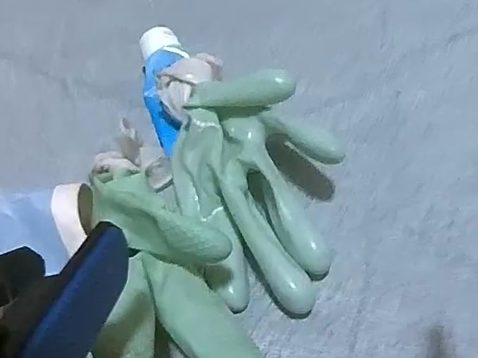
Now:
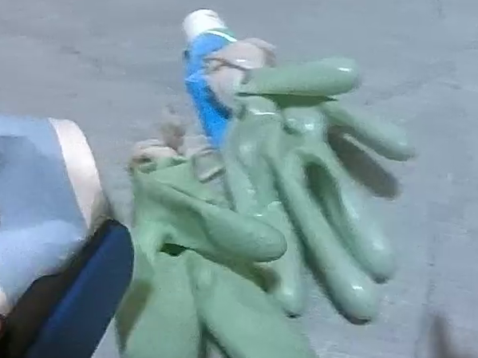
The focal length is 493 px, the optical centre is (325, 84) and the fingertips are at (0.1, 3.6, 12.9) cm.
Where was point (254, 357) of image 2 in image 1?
[201, 349]
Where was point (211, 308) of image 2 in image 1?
[163, 304]
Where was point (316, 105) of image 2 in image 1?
[255, 115]
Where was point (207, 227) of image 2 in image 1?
[161, 231]
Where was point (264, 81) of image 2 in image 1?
[206, 94]
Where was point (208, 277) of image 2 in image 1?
[160, 277]
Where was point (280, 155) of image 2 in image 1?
[222, 163]
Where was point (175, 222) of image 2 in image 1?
[131, 226]
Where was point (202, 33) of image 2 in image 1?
[157, 49]
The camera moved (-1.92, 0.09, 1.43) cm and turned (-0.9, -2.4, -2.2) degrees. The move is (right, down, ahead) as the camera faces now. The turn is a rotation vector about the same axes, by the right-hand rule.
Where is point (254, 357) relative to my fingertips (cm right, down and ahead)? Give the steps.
In image 1: (201, 349)
Lens distortion: too large to triangulate
Depth ≈ 13.1 cm
Right of the camera ≈ -2.1 cm
Down from the camera ≈ 8.3 cm
From the fingertips = (right, down, depth) - fingertips = (-2.1, 8.3, 13.1) - (0.1, 3.6, 12.9) = (-2.2, 4.7, 0.2) cm
Is that point where the fingertips would close? no
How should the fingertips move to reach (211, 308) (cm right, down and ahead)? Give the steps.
In image 1: (163, 304)
Lens distortion: too large to triangulate
Depth ≈ 14.4 cm
Right of the camera ≈ -3.7 cm
Down from the camera ≈ 7.2 cm
From the fingertips = (right, down, depth) - fingertips = (-3.7, 7.2, 14.4) - (0.1, 3.6, 12.9) = (-3.8, 3.6, 1.5) cm
Is that point where the fingertips would close? no
